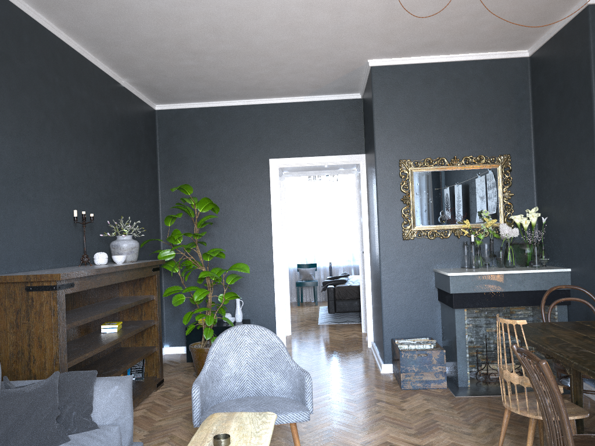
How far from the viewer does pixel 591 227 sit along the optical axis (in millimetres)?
3887

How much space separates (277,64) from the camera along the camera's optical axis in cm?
495

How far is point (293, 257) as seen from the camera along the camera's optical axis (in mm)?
10697

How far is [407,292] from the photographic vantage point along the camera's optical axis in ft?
16.2

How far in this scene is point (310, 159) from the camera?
6.10m

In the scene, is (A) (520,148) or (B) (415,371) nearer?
(B) (415,371)

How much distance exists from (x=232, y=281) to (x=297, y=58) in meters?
2.23

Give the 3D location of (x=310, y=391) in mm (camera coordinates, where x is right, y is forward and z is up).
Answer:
(71, 2799, -869)

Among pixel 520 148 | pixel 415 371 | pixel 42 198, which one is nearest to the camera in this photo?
pixel 42 198

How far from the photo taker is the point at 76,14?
372 centimetres

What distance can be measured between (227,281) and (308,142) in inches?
80.1

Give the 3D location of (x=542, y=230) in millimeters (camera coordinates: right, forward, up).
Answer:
(2269, 4773, 9)

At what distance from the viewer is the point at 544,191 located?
4700mm

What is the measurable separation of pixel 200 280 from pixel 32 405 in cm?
305

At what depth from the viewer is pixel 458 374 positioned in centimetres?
435

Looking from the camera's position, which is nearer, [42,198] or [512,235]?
[42,198]

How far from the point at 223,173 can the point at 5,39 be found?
3098 mm

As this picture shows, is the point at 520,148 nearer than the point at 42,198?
No

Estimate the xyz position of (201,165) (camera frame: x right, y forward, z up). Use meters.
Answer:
(-1.15, 6.21, 0.80)

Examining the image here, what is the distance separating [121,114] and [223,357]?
3.21m

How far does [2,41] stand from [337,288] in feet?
18.7

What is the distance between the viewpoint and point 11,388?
2488mm

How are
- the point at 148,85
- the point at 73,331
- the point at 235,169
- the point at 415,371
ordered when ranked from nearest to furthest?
the point at 73,331 → the point at 415,371 → the point at 148,85 → the point at 235,169
